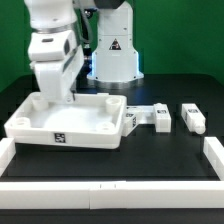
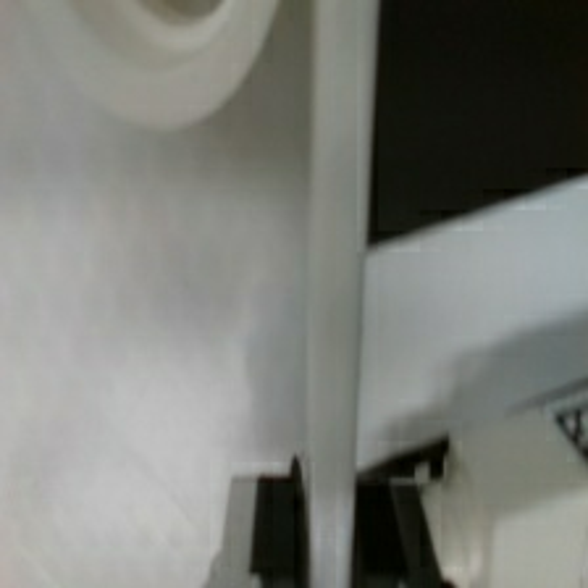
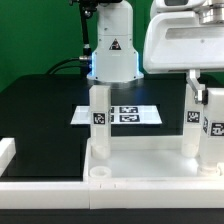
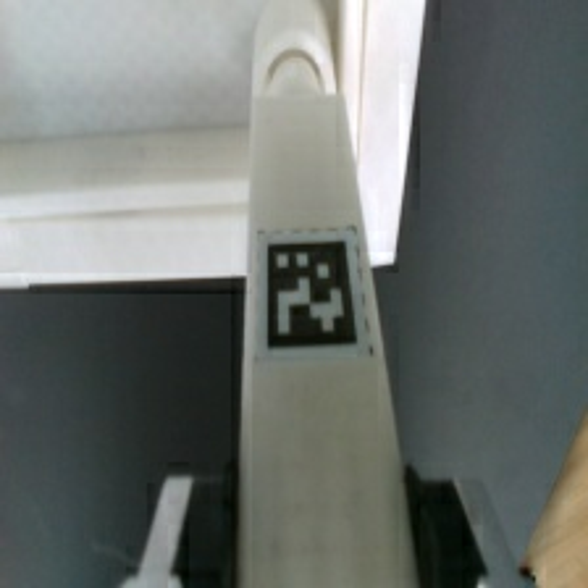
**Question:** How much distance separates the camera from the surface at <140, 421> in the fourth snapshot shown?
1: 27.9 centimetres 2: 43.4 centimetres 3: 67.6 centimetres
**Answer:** 1

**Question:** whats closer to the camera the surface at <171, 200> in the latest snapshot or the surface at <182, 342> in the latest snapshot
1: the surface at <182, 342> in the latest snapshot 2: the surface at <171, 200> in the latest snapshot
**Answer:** 2

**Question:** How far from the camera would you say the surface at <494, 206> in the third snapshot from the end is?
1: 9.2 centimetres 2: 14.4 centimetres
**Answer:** 2

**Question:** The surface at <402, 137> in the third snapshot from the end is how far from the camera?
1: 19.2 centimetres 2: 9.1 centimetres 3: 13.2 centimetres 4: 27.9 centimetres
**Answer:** 3

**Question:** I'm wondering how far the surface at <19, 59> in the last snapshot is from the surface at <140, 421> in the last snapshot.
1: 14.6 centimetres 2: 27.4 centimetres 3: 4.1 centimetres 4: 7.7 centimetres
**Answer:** 1

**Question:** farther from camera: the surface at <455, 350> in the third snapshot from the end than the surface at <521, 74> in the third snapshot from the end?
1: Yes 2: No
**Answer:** 1

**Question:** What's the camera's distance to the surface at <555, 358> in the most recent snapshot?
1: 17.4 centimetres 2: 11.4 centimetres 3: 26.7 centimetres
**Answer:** 3

